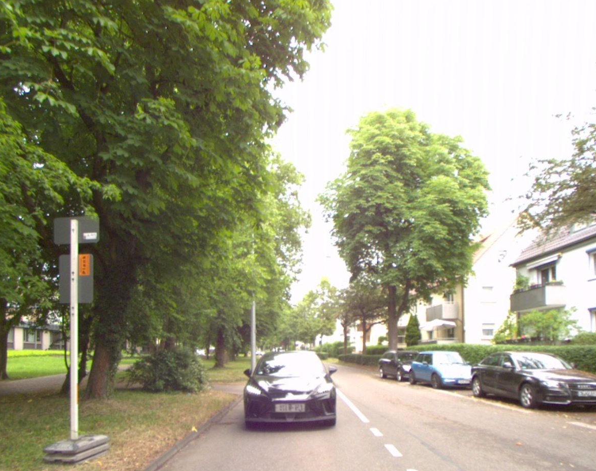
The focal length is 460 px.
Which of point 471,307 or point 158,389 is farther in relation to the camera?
point 471,307

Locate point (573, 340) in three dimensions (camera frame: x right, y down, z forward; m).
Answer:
(14.00, 5.34, 23.38)

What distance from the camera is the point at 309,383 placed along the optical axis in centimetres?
889

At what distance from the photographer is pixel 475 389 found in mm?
13730

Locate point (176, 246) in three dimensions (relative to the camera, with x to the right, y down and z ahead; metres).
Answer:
(-2.67, 0.29, 10.29)

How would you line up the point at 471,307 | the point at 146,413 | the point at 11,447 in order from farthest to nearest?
the point at 471,307 → the point at 146,413 → the point at 11,447

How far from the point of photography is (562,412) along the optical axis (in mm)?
10916

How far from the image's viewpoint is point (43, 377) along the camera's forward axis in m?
22.2

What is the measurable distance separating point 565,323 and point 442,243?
7.40 meters

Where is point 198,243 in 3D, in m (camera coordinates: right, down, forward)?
(-2.31, 0.22, 10.92)

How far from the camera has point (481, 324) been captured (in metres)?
35.9

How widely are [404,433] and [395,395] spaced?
23.8ft

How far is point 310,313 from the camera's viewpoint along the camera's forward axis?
75.9 m

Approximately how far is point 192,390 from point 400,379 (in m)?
10.5

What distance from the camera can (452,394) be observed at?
15440 millimetres

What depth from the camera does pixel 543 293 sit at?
27.5 metres

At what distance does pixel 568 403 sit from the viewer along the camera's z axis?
10028 millimetres

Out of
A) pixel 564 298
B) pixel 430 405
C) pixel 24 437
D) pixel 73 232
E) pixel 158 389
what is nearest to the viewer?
pixel 73 232

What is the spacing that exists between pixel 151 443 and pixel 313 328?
68447 millimetres

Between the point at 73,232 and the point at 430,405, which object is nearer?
the point at 73,232

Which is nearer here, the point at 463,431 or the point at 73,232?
the point at 73,232

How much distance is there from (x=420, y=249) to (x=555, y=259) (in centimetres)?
739

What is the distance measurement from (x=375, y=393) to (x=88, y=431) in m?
10.6
